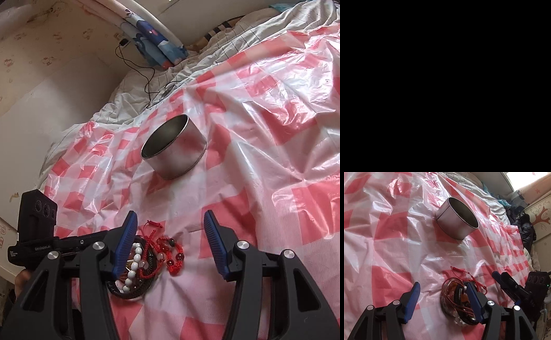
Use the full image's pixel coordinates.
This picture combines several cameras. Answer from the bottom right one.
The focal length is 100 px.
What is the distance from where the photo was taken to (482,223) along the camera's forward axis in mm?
353

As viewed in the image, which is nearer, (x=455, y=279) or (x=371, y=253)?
(x=371, y=253)

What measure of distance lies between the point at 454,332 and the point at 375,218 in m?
0.211

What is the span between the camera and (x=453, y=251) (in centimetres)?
18.7

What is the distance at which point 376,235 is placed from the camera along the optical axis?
11.1 cm

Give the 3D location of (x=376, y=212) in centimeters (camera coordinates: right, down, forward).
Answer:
(-11.5, -7.5, 11.3)

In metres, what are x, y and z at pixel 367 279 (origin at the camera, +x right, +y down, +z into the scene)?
(-0.083, 0.024, 0.070)

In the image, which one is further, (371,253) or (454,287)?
(454,287)

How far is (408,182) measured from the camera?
17.2 centimetres

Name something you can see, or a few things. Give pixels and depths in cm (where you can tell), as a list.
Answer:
- painted cabinet [548, 218]
- red-and-white checked plastic sheet [381, 237]: 11.6 cm
- round open metal tin [457, 218]: 17.1 cm

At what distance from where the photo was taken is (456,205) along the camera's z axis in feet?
0.727

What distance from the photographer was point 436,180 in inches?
11.10

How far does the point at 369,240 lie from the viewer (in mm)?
100

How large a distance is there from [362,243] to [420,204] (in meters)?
0.138

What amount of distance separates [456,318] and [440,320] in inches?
1.01

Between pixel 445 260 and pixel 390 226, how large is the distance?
0.111m

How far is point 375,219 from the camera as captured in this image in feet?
0.365

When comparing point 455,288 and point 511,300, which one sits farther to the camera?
point 511,300
